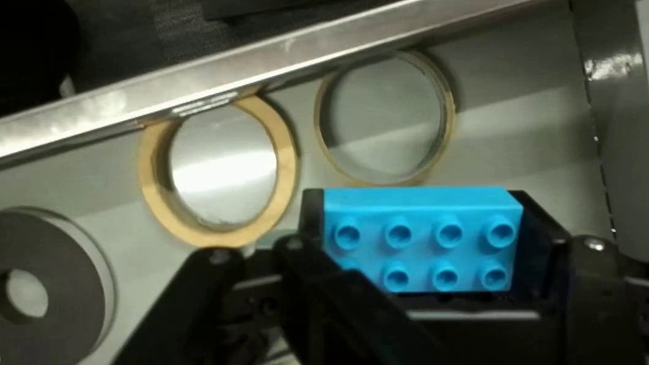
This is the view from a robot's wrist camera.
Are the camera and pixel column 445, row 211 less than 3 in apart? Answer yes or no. no
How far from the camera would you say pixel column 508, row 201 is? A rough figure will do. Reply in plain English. The camera depth at pixel column 508, row 201 is 6 in.
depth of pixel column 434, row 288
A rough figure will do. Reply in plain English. The distance from the camera to pixel column 434, row 288 is 6 in.
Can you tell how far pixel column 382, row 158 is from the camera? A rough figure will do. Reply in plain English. From the viewpoint of this photo, pixel column 382, row 158 is 13 in away.
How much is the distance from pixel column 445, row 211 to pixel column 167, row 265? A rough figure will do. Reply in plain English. From pixel column 445, row 211 to pixel column 167, row 265 it is 10 in.
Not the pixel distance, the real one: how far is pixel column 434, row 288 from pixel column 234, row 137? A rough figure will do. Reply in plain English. The vector from pixel column 434, row 288 to pixel column 234, row 137 has a length of 8 in.
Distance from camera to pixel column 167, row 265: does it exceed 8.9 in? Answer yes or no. yes
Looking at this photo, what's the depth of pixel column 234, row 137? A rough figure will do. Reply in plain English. The range from the camera to pixel column 234, row 137 is 13 in.
